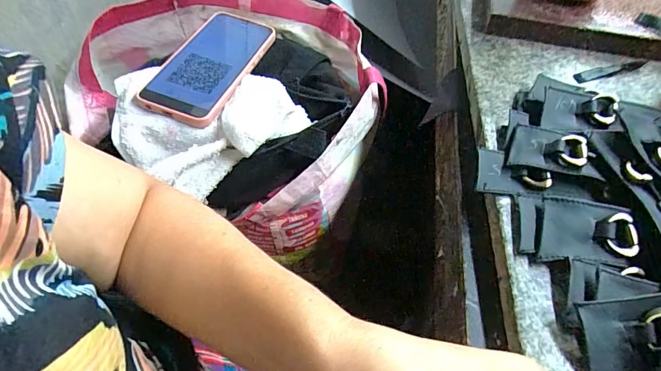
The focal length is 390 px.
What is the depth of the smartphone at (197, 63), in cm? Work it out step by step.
Edge pixels: (254, 21), (168, 117)
Real size parallel to the image plane ≈ 13.7 cm
Size in the image = √((254 − 168)² + (117 − 21)²) = 129 px
Distance = focal length × real size / size in the image = 390 × 13.7 / 129 = 41.4 cm
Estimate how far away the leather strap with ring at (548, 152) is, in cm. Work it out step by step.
Edge pixels: (504, 163), (604, 178)
Real size parallel to the image plane ≈ 7.0 cm
Size in the image = √((604 − 504)² + (178 − 163)²) = 101 px
Distance = focal length × real size / size in the image = 390 × 7.0 / 101 = 27.0 cm
